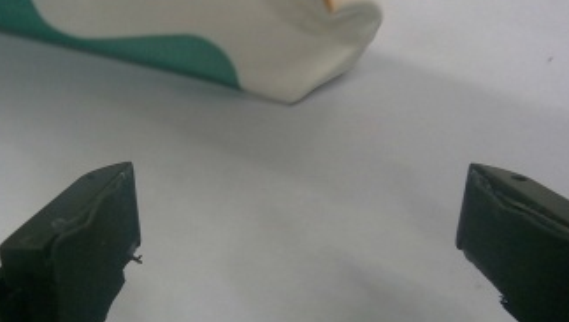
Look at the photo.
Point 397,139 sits 17.0 centimeters from the camera.
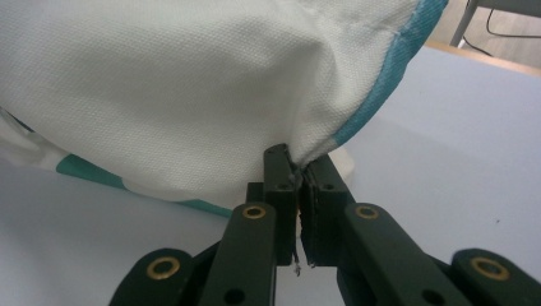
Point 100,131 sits 11.6 centimeters from the camera.
